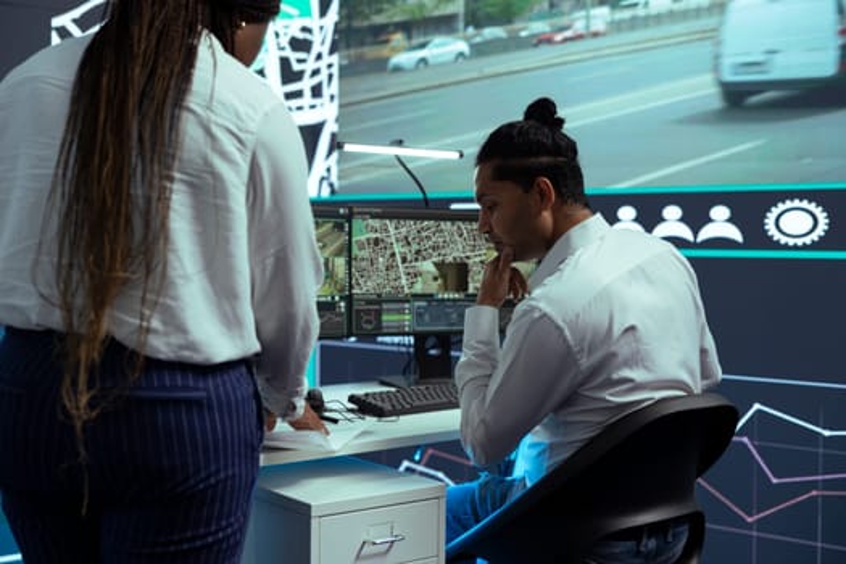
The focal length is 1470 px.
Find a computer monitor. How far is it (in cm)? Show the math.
Pixel: (416, 277)
Opposite edges: (402, 208), (437, 377)
Size in the image = √((437 − 402)² + (377 − 208)²) = 173 px
Real size ≈ 51.9 cm
Distance = focal length × real size ÷ size in the image = 1470 × 51.9 ÷ 173 = 441.0 cm
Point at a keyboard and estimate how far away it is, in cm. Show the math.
Pixel: (406, 400)
Opposite edges: (352, 403), (456, 395)
Size in the image = √((456 − 352)² + (403 − 395)²) = 104 px
Real size ≈ 28.9 cm
Distance = focal length × real size ÷ size in the image = 1470 × 28.9 ÷ 104 = 408.5 cm
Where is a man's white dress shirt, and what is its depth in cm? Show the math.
Pixel: (582, 347)
Opposite edges: (463, 440), (688, 266)
Size in the image = √((688 − 463)² + (440 − 266)²) = 284 px
Real size ≈ 62.3 cm
Distance = focal length × real size ÷ size in the image = 1470 × 62.3 ÷ 284 = 322.5 cm
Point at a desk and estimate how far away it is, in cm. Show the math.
Pixel: (377, 429)
Opposite edges: (261, 453), (460, 419)
Size in the image = √((460 − 261)² + (453 − 419)²) = 202 px
Real size ≈ 52.3 cm
Distance = focal length × real size ÷ size in the image = 1470 × 52.3 ÷ 202 = 380.6 cm
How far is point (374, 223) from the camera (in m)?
4.322
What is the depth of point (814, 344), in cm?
473.5
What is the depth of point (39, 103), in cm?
265.3
